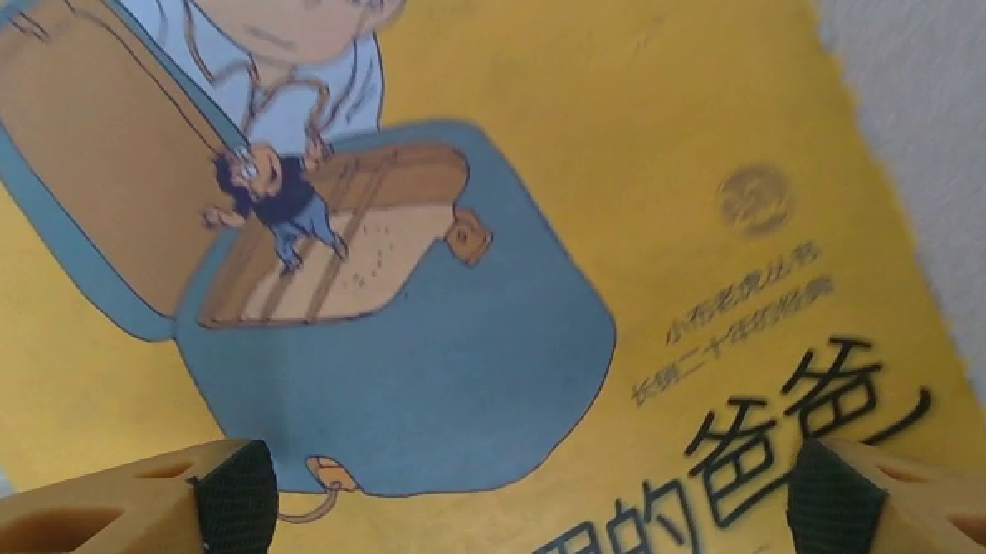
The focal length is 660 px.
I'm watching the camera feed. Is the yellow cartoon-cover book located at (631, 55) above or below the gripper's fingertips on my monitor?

Above

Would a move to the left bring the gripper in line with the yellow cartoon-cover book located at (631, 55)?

No

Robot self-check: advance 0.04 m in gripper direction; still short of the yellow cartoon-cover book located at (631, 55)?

No

